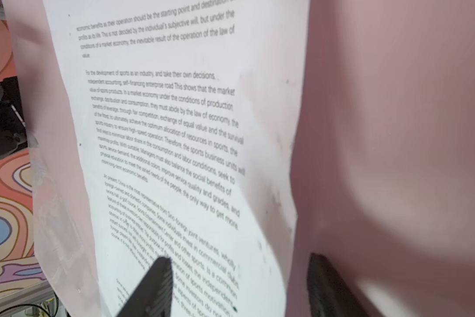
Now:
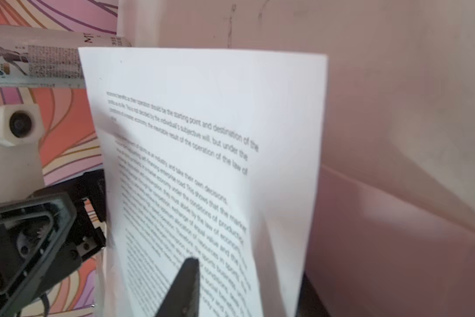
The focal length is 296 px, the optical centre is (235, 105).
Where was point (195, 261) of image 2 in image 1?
moved
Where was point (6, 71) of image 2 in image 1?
out of view
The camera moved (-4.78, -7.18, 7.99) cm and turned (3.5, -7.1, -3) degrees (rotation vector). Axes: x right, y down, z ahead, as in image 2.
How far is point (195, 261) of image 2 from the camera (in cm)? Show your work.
In image 1: it moved, so can't triangulate
Depth by eye ≈ 8.9 cm
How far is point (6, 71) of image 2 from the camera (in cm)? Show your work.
In image 1: out of view, so can't triangulate
Depth by eye ≈ 27.5 cm
